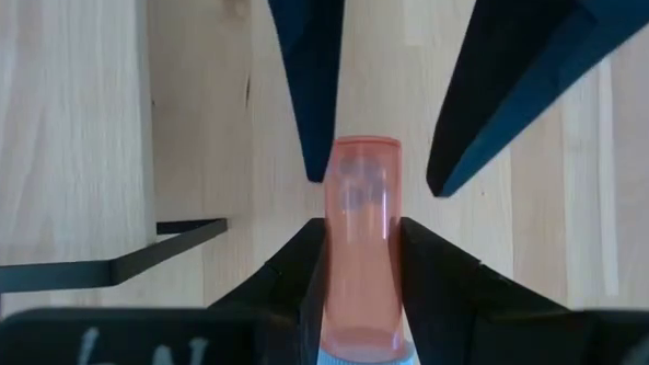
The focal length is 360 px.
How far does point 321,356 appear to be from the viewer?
0.298 ft

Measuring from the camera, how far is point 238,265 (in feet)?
1.040

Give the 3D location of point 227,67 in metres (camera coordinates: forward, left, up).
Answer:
(0.321, 0.090, 0.106)

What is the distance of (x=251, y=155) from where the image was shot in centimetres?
32.0

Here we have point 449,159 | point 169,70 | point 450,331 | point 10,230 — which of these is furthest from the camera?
point 169,70

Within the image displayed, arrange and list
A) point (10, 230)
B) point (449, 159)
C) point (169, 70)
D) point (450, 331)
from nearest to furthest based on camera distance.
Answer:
point (450, 331) < point (449, 159) < point (10, 230) < point (169, 70)

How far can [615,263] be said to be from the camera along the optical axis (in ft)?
1.068

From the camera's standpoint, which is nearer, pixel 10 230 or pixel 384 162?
pixel 384 162

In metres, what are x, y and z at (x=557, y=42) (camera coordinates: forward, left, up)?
(0.064, -0.043, 0.026)

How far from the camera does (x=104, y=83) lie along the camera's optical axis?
6.83 inches

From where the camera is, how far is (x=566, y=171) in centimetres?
32.6

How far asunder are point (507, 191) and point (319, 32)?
0.313 m

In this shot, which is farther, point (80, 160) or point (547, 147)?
point (547, 147)

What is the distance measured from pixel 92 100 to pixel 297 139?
17.4 cm

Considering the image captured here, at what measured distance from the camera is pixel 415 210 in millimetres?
322

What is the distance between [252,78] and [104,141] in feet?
0.567

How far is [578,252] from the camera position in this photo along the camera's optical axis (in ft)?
1.065

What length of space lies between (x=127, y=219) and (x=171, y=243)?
35mm

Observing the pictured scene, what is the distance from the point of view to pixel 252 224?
0.318 m

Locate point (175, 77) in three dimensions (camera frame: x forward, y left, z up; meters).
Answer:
(0.320, 0.137, 0.097)

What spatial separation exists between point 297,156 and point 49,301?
0.845 ft

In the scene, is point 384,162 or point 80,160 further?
point 80,160

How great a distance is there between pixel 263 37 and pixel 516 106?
0.957ft
